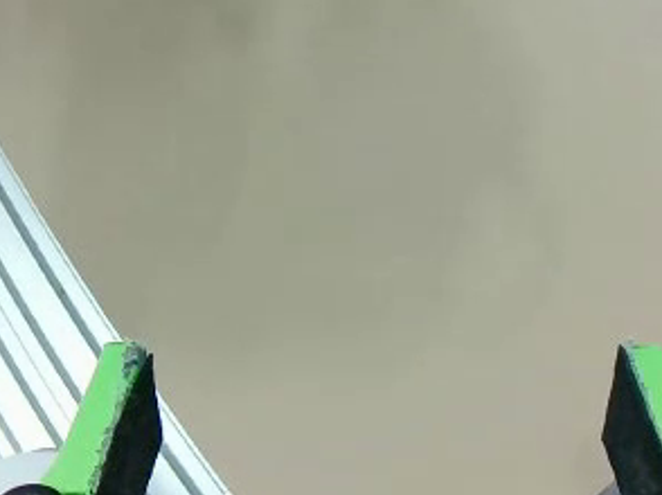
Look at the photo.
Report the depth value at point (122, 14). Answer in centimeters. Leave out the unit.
45.1
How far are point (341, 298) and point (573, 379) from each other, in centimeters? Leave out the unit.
11.9
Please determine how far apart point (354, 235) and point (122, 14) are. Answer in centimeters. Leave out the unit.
19.1
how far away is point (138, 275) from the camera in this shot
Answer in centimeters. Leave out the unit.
41.0
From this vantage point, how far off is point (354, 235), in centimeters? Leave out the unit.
40.4
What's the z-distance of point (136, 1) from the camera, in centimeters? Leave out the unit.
45.3
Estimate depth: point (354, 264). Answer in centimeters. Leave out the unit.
40.0
